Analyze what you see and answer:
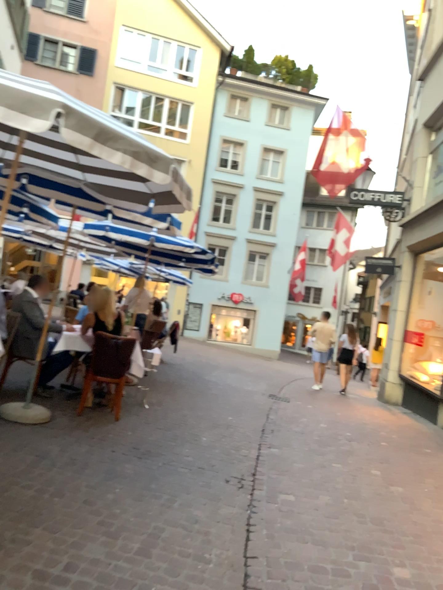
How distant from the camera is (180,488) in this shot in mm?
3557

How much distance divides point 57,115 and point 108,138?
0.24 m

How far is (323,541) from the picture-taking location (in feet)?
10.1

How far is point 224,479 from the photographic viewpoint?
3.89 metres

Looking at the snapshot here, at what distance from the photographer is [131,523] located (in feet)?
9.50

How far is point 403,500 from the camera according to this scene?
3.96 m

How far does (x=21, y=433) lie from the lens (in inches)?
161

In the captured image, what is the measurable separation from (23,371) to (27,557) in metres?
2.55

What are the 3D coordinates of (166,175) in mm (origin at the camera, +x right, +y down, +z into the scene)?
(-260, -542, 2357)

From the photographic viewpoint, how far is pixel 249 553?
9.26 feet

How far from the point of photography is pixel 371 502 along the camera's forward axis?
12.5ft

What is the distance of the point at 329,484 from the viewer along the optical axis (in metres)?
4.12

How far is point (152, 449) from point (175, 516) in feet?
4.01

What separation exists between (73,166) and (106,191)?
286mm

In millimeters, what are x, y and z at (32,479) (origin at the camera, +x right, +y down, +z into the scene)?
(-1238, 1256, 3248)

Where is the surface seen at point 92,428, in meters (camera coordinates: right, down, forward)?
(-1.18, 1.29, 4.55)
